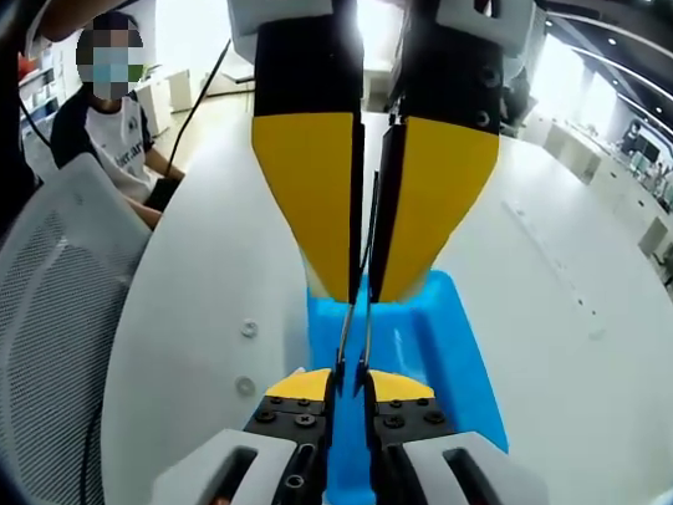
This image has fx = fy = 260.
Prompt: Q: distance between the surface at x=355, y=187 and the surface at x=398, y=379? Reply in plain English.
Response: About 7.7 cm apart.

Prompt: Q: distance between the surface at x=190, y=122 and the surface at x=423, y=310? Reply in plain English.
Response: About 357.1 cm apart.

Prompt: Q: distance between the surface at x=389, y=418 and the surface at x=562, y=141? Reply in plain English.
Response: About 322.1 cm apart.

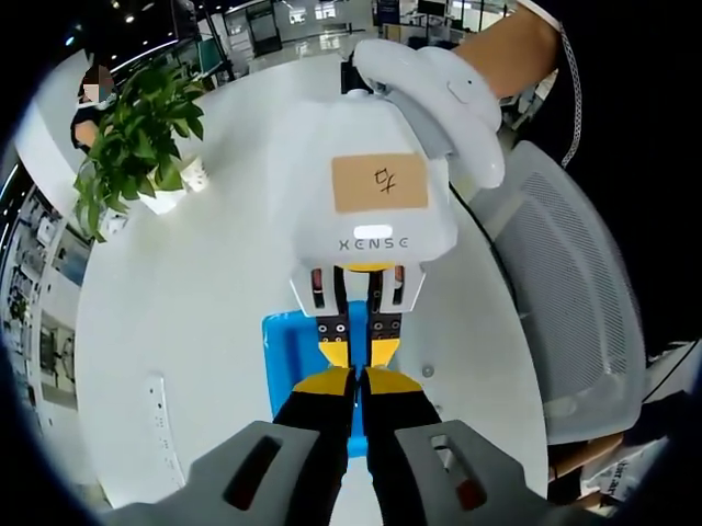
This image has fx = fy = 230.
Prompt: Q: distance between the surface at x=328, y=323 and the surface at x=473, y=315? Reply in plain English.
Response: About 21.7 cm apart.

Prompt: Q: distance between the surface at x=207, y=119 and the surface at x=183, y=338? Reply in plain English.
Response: About 87.4 cm apart.

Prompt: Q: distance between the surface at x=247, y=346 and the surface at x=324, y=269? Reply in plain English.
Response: About 21.9 cm apart.

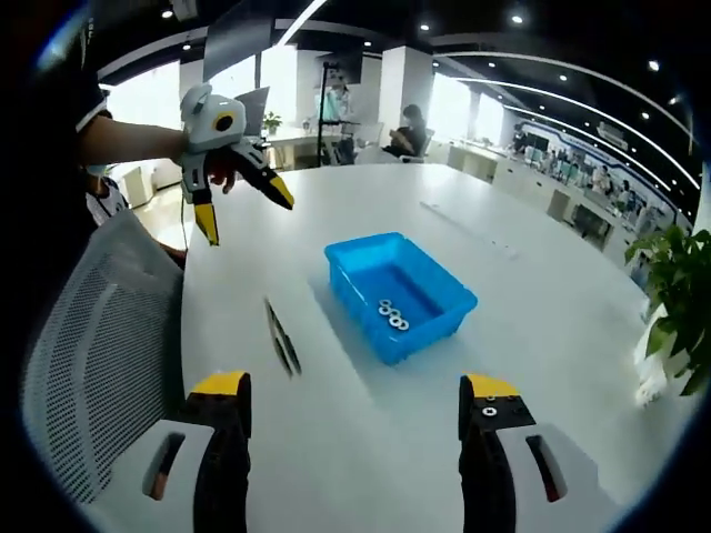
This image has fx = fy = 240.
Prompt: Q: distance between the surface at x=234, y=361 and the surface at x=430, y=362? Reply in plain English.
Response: About 21.0 cm apart.

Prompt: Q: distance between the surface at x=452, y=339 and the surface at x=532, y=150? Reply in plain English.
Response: About 473.9 cm apart.

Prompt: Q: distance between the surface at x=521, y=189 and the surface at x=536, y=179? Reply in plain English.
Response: About 21.8 cm apart.

